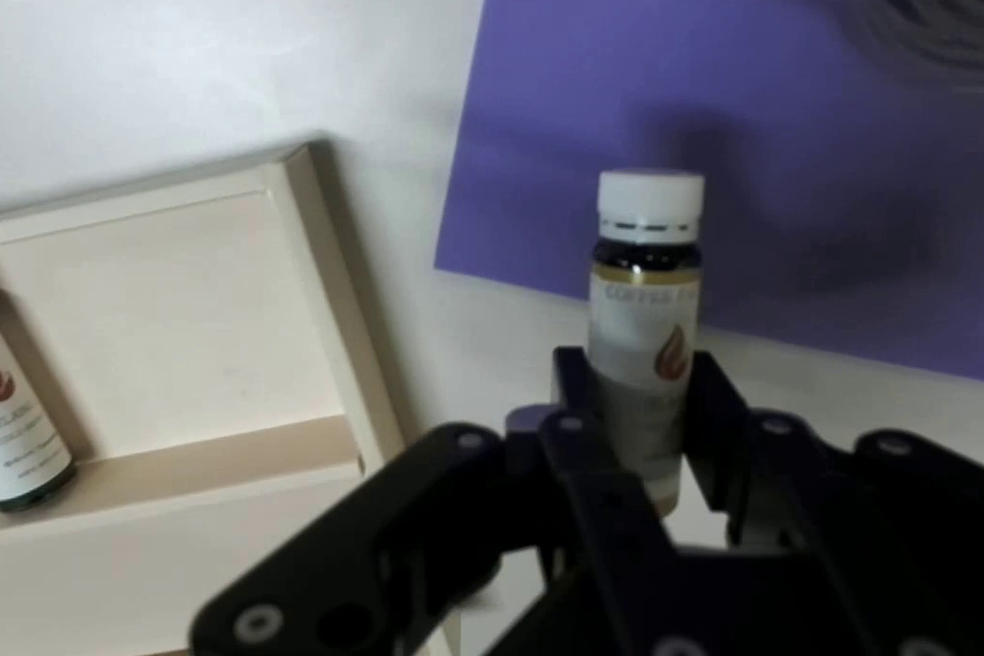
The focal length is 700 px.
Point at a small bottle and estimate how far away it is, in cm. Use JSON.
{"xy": [644, 318], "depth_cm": 14.7}
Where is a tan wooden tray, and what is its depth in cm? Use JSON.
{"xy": [332, 295], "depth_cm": 19.2}
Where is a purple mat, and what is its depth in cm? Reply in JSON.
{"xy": [545, 163], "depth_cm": 19.9}
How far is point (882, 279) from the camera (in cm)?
21.4
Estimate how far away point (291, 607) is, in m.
0.083
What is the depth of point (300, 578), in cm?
8.8
